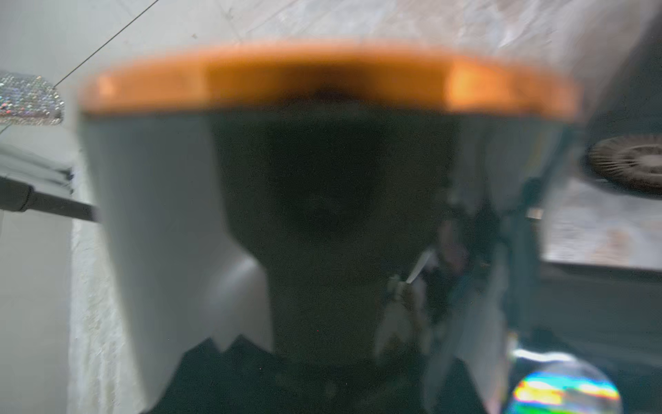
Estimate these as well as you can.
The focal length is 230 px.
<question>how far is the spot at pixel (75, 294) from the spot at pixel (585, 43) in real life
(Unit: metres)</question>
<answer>0.594 m</answer>
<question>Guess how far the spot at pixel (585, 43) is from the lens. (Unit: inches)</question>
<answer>7.2 in</answer>
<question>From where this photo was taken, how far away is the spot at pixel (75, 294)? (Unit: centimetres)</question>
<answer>30.6 cm</answer>
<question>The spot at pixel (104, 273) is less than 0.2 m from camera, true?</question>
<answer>no</answer>
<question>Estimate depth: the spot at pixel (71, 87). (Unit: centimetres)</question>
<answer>31.6 cm</answer>
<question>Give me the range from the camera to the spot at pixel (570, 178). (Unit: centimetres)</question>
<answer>17.0 cm</answer>
